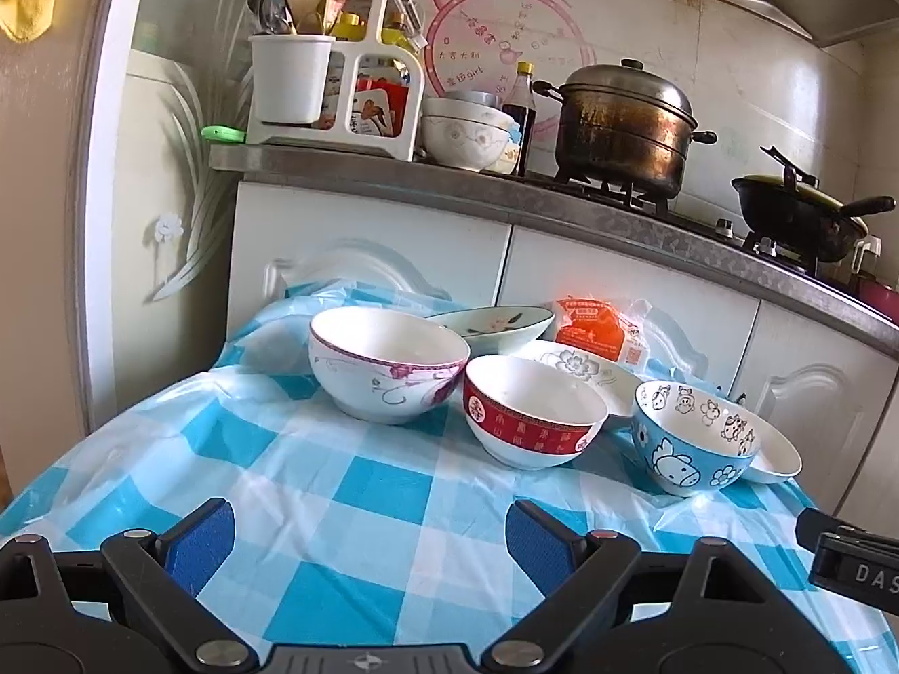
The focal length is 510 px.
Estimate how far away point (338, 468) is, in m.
0.323
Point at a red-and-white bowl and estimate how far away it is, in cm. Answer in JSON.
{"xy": [512, 428], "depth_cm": 31.5}
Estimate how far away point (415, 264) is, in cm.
67.8
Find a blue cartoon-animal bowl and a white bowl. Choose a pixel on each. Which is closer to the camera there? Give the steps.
Blue cartoon-animal bowl: pixel (693, 462), depth ≈ 29.8 cm
White bowl: pixel (388, 367), depth ≈ 33.5 cm
Comparison: 29.8 < 33.5
Closer to the camera: blue cartoon-animal bowl
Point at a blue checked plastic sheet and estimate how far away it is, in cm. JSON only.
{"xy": [369, 535], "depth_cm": 27.6}
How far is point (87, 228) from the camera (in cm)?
50.5
